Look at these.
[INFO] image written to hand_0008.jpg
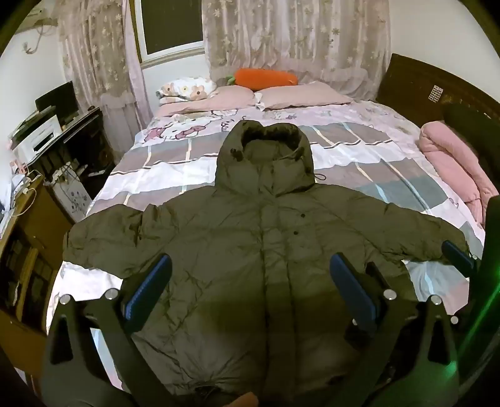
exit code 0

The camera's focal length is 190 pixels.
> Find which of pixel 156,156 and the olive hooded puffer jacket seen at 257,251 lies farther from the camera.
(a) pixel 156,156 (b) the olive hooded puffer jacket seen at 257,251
(a) pixel 156,156
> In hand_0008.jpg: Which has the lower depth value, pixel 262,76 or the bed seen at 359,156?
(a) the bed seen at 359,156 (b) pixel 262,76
(a) the bed seen at 359,156
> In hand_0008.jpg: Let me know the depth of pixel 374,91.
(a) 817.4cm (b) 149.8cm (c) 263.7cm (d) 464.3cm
(b) 149.8cm
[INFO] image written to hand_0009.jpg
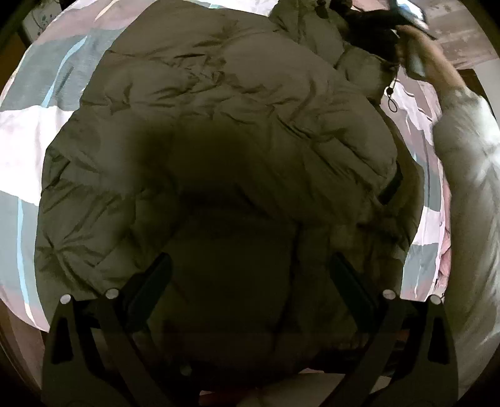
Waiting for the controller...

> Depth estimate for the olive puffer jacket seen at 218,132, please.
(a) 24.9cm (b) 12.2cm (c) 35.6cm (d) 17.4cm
(d) 17.4cm
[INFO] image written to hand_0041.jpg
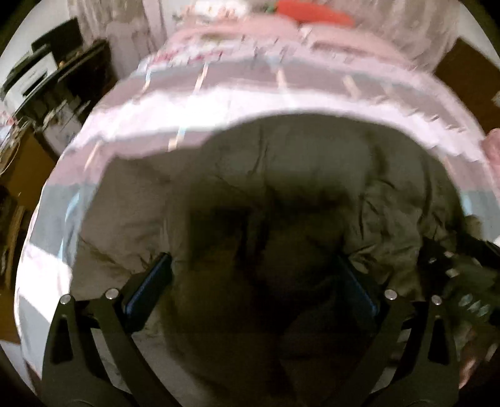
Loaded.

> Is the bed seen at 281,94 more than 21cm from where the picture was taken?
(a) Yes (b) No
(a) Yes
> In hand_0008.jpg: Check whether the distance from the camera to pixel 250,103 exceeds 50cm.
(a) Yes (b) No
(a) Yes
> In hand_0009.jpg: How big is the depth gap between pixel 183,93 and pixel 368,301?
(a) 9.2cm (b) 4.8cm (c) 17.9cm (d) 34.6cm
(a) 9.2cm
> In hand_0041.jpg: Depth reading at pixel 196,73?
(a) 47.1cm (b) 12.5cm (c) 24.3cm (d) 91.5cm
(a) 47.1cm
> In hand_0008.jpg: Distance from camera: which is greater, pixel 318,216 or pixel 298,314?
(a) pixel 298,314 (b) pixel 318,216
(b) pixel 318,216
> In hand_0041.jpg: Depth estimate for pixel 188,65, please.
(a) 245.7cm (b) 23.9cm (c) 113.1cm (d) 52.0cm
(d) 52.0cm
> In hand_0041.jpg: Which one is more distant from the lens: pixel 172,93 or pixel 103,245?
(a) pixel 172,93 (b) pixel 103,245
(a) pixel 172,93
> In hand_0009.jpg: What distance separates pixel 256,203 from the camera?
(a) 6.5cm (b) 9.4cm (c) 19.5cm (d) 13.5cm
(c) 19.5cm
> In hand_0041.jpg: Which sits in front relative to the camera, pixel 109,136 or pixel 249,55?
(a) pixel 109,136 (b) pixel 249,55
(a) pixel 109,136
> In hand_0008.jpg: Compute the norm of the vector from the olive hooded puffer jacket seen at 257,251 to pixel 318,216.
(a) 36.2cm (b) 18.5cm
(b) 18.5cm
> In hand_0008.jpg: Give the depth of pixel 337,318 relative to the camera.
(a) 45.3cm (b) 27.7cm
(b) 27.7cm
